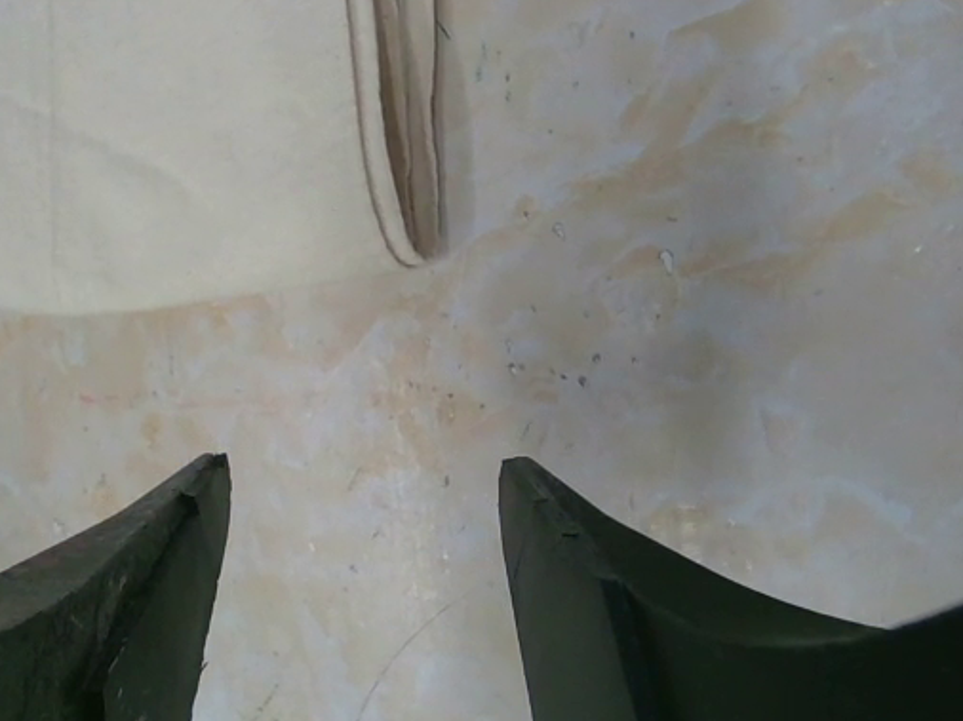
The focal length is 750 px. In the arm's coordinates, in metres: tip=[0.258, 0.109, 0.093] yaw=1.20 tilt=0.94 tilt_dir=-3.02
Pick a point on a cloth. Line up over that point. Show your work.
Cloth: at (56, 107)
Where the gripper would land: (520, 413)
Error right in the picture ≈ -0.175 m
Error up in the picture ≈ 0.103 m
Picture right, in the arm's axes = (cos(yaw), sin(yaw)) = (cos(1.20), sin(1.20)) = (0.362, 0.932)
Picture up, in the arm's axes = (-sin(yaw), cos(yaw)) = (-0.932, 0.362)
Move = error right × picture right + error up × picture up = -0.175 × (0.362, 0.932) + 0.103 × (-0.932, 0.362) = (-0.159, -0.126) m
Target = tip + move = (0.258, 0.109) + (-0.159, -0.126) = (0.099, -0.017) m
Distance to move = √((-0.159)² + (-0.126)²) = 0.203 m
Lined up already (within 0.02 m)? 0.203 ≥ 0.02, so no
